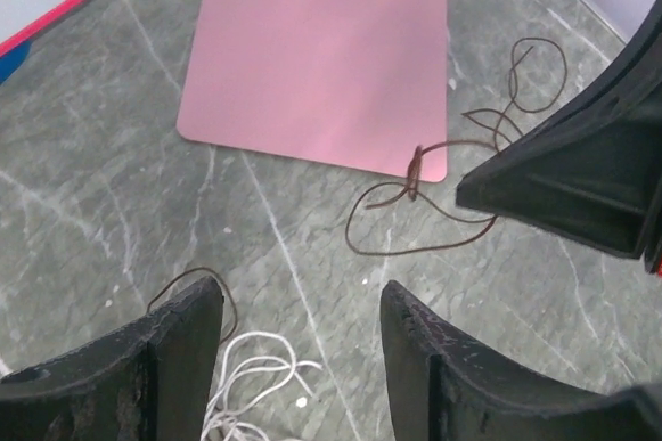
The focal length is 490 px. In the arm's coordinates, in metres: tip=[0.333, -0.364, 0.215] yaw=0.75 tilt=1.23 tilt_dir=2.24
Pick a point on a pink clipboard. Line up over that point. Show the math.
Pink clipboard: at (316, 84)
Spot straight below the gripper: (244, 350)
Error right in the picture ≈ 0.045 m
Error up in the picture ≈ 0.214 m
Picture right, in the arm's axes = (cos(yaw), sin(yaw)) = (cos(0.75), sin(0.75)) = (0.732, 0.682)
Picture up, in the arm's axes = (-sin(yaw), cos(yaw)) = (-0.682, 0.732)
Move = error right * picture right + error up * picture up = 0.045 * (0.732, 0.682) + 0.214 * (-0.682, 0.732) = (-0.113, 0.187) m
Target = tip + move = (0.333, -0.364) + (-0.113, 0.187) = (0.220, -0.177) m
Distance to move = sqrt((-0.113)^2 + 0.187^2) = 0.218 m
Already lined up (within 0.02 m)? 0.218 >= 0.02, so no
